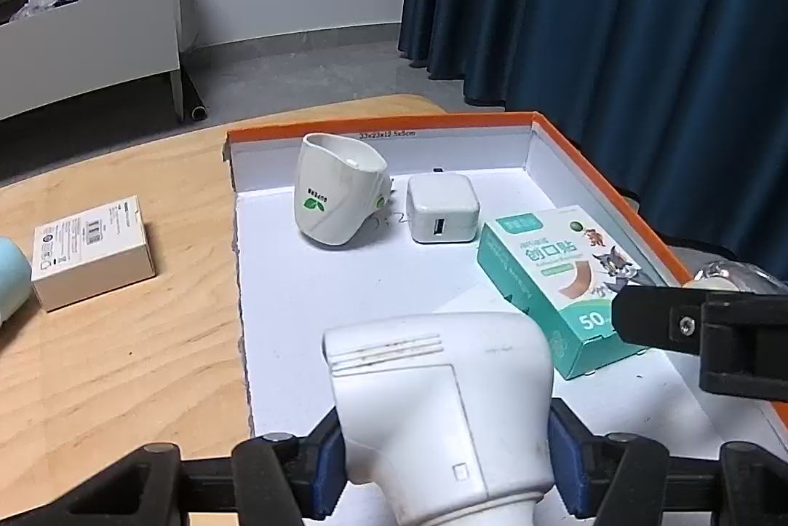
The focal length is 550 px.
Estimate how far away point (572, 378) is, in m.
0.27
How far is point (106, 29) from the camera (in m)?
0.85
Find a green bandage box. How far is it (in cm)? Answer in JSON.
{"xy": [556, 265], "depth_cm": 28.8}
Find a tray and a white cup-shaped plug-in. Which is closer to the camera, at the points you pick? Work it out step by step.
Tray: at (302, 288), depth ~ 29.7 cm
White cup-shaped plug-in: at (444, 400), depth ~ 12.1 cm
Compare the depths: 12.1 < 29.7
Answer: white cup-shaped plug-in
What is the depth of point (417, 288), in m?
0.31
